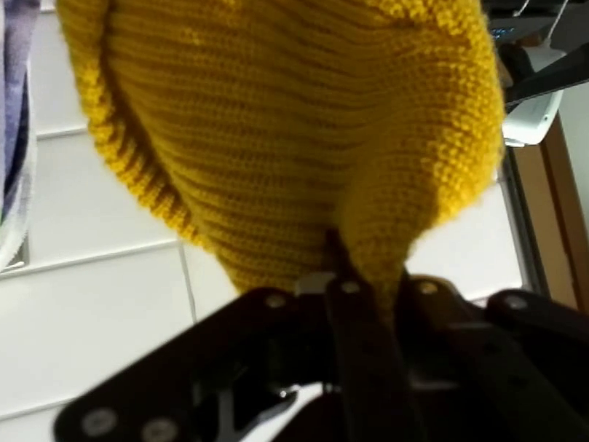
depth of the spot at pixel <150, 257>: 0.301 meters
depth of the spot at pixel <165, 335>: 0.298 meters
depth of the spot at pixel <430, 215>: 0.139 meters
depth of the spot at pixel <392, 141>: 0.143 meters
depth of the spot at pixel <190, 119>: 0.151 meters
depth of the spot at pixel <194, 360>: 0.099 meters
